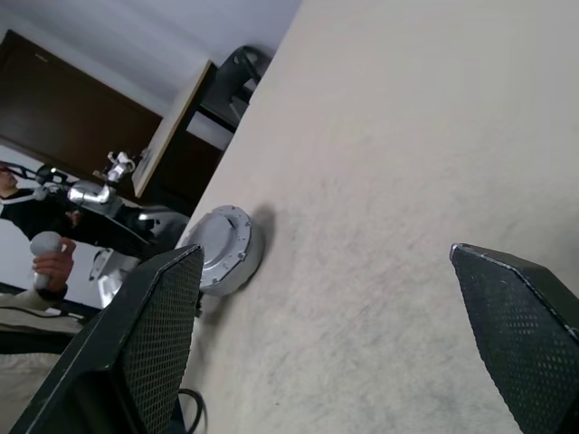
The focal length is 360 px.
[request] The surface at (405, 394) from the lid @ (222, 249), distance? Report lengths in cm. Digits only.
[reply] 20.9
[request] Going by depth from the camera, is the surface at (313, 328) the nearer one relative to the surface at (281, 244)? (Y/N)
[reply] Y
[request] Looking at this photo, what's the depth of the lid @ (222, 249)? Report lengths in cm. Digits only.
[reply] 32.9
[request] For the surface at (405, 394) and the surface at (229, 223), whose distance to the camera is larger?
[reply] surface at (229, 223)
